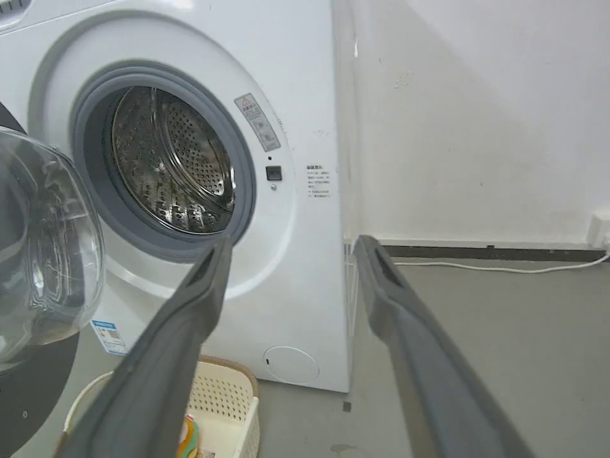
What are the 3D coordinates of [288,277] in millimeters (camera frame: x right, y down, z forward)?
(-28, 79, 511)

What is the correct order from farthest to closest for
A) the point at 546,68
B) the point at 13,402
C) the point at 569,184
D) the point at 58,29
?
the point at 569,184 → the point at 546,68 → the point at 58,29 → the point at 13,402

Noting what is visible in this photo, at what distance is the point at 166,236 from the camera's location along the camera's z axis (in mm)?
617

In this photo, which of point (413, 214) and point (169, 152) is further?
point (413, 214)

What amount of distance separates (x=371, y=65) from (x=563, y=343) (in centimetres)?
80.1

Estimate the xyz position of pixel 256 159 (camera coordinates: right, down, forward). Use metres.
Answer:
(-0.071, -0.100, 0.446)

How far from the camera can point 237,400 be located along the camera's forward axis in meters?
0.584

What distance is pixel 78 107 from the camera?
0.468 metres

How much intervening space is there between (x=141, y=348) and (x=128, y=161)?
0.661 meters

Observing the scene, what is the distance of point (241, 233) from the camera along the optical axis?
51.1cm

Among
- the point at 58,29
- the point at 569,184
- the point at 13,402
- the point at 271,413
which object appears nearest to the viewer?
the point at 13,402

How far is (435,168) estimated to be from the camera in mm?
908

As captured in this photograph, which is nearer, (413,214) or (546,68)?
(546,68)

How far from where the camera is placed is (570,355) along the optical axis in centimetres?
69.1

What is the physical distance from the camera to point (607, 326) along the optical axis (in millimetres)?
742

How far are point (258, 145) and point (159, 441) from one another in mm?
411

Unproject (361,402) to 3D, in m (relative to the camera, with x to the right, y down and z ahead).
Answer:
(0.115, 0.353, 0.640)

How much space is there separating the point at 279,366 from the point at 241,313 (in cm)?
14.8

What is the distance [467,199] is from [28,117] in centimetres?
104.4

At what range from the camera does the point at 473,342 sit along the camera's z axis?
746 millimetres

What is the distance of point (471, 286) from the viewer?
916 millimetres

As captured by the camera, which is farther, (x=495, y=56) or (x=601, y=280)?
(x=601, y=280)

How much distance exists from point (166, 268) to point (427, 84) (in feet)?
2.518
